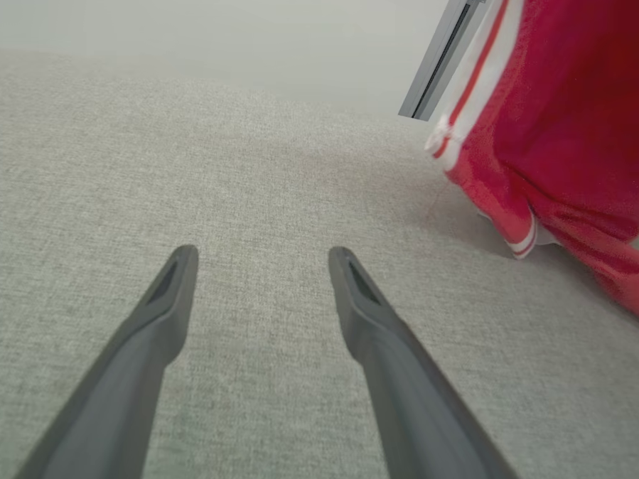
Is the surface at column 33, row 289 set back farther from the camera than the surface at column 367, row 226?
No
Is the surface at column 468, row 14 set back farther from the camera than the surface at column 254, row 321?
Yes
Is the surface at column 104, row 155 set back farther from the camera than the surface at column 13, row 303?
Yes
